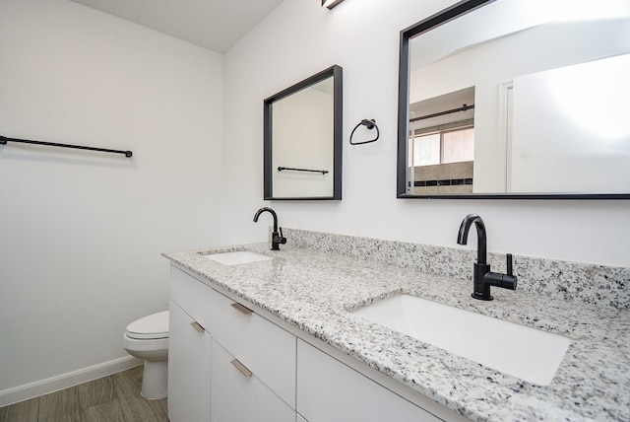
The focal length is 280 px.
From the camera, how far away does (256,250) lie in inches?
63.1

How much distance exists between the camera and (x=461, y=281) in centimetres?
95

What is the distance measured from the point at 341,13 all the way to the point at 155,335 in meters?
2.01

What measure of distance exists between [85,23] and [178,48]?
579 mm

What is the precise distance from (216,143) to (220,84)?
527 millimetres

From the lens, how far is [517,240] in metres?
0.88

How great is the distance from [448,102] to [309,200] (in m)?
0.84

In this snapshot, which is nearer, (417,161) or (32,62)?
(417,161)

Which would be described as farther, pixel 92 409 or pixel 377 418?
pixel 92 409

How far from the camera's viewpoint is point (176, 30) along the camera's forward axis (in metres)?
2.11

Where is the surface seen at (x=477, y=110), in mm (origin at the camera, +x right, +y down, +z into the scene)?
(546, -335, 954)

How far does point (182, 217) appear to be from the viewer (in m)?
2.30

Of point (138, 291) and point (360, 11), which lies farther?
point (138, 291)

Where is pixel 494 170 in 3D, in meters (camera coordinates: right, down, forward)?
(0.58, -0.13, 0.91)

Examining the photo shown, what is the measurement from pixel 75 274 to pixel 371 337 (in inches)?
83.3

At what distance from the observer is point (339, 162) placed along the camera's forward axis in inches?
55.5

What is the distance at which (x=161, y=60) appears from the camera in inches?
85.6

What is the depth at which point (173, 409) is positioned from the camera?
1413mm

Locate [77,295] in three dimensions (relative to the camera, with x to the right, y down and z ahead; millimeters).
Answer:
(-1550, 549, 1854)

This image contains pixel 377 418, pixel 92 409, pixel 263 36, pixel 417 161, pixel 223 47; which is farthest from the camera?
pixel 223 47

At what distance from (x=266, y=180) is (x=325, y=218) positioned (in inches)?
23.1

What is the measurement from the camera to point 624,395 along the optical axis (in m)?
0.38

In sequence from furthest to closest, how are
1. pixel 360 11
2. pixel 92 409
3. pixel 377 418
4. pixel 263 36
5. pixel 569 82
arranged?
pixel 263 36
pixel 92 409
pixel 360 11
pixel 569 82
pixel 377 418
